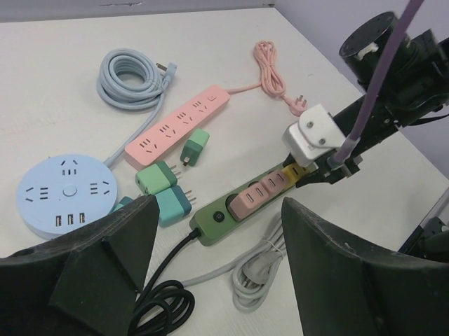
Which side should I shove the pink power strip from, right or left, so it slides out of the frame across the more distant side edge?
Left
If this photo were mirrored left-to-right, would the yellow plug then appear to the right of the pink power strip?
No
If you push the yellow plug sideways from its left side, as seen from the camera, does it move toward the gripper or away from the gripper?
Away from the gripper
